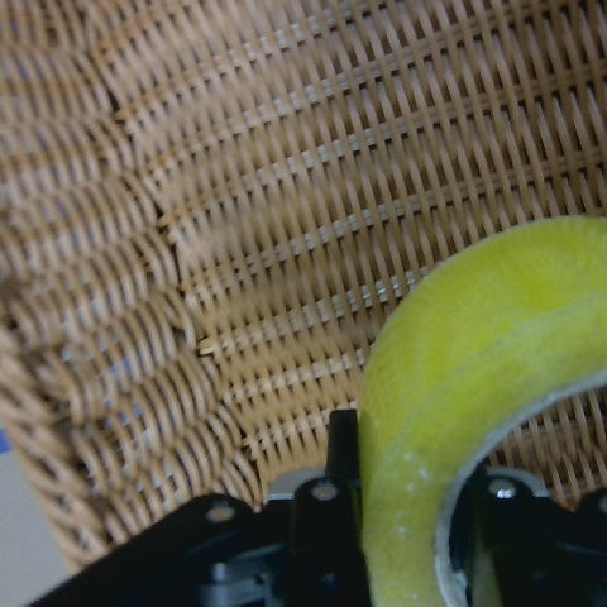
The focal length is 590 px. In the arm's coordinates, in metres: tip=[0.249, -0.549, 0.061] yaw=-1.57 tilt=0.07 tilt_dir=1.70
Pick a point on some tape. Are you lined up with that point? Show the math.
Tape: at (559, 309)
Spot straight below the gripper: (396, 445)
Gap right in the picture ≈ 0.029 m
Gap up in the picture ≈ 0.048 m
Picture right, in the arm's axes = (cos(yaw), sin(yaw)) = (cos(-1.57), sin(-1.57)) = (0.001, -1.000)
Picture up, in the arm's axes = (-sin(yaw), cos(yaw)) = (1.000, 0.001)
Move = gap right * picture right + gap up * picture up = 0.029 * (0.001, -1.000) + 0.048 * (1.000, 0.001) = (0.048, -0.029) m
Goal = tip + move = (0.249, -0.549) + (0.048, -0.029) = (0.297, -0.578) m
Distance to move = sqrt(0.048^2 + (-0.029)^2) = 0.056 m
Lined up (within 0.02 m)? 0.056 >= 0.02, so no
